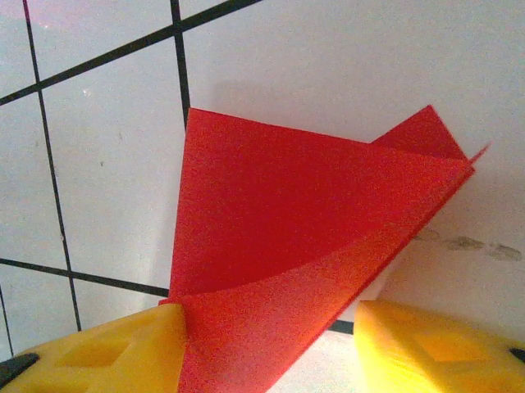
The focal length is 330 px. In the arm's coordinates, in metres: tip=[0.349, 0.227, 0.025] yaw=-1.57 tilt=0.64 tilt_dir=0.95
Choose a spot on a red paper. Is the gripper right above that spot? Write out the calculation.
Red paper: at (294, 216)
Where the gripper would land: (279, 311)
Gap right in the picture ≈ 0.005 m
Gap up in the picture ≈ 0.029 m
Picture right, in the arm's axes = (cos(yaw), sin(yaw)) = (cos(-1.57), sin(-1.57)) = (0.001, -1.000)
Picture up, in the arm's axes = (-sin(yaw), cos(yaw)) = (1.000, 0.001)
Move = gap right · picture right + gap up · picture up = 0.005 · (0.001, -1.000) + 0.029 · (1.000, 0.001) = (0.029, -0.005) m
Target = tip + move = (0.349, 0.227) + (0.029, -0.005) = (0.378, 0.222) m
Distance to move = √(0.029² + (-0.005)²) = 0.029 m
Lined up (within 0.02 m)? 0.029 ≥ 0.02, so no
